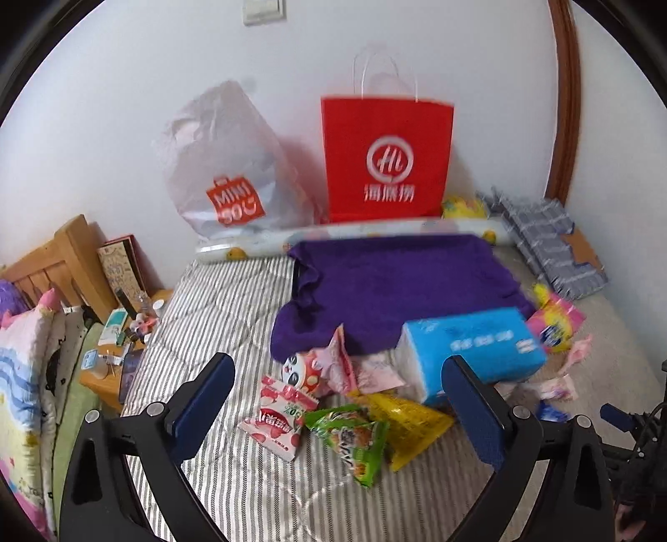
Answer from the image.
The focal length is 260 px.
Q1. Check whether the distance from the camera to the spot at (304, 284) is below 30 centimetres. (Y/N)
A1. N.

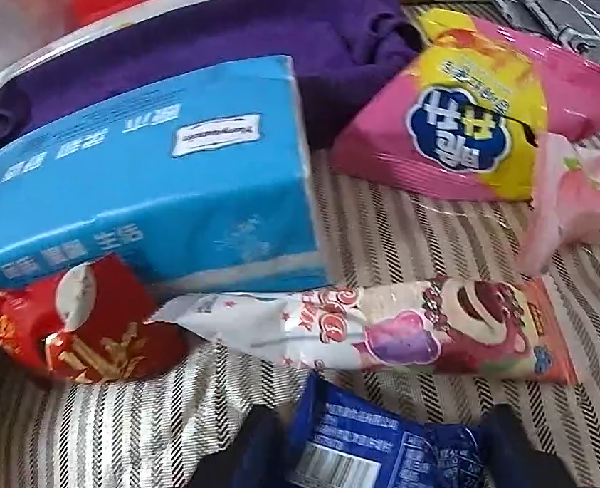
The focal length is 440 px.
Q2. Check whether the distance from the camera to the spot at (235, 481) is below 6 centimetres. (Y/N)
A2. N.

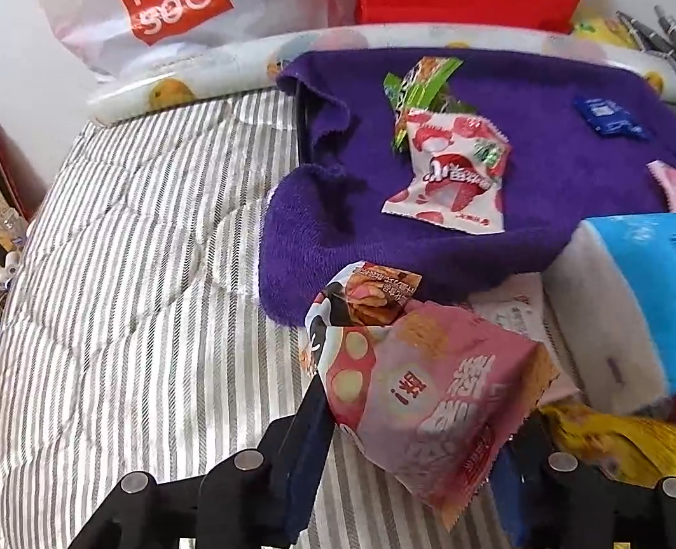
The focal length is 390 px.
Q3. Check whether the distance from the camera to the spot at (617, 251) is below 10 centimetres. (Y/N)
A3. N.

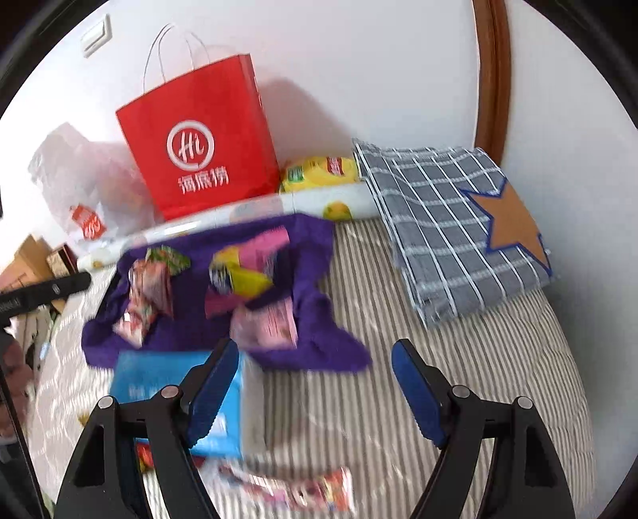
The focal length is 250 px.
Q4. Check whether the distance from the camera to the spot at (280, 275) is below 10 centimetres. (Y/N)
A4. N.

